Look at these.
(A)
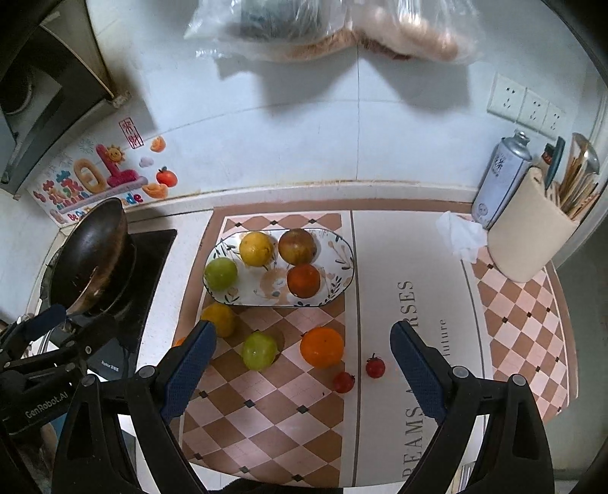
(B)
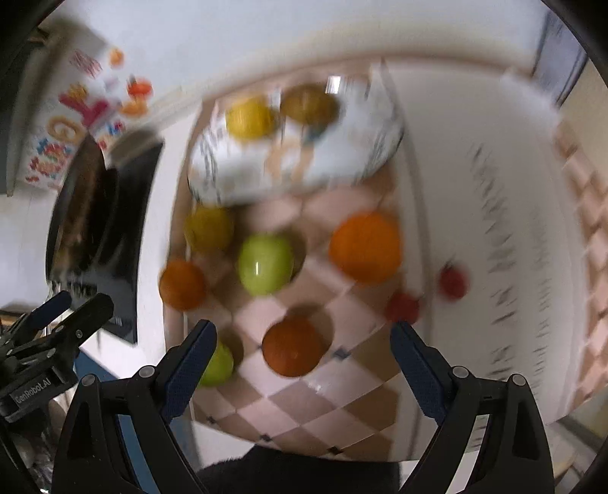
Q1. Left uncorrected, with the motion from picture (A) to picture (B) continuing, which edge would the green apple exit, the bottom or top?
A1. Top.

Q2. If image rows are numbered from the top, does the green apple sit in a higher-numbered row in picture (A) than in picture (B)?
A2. Yes.

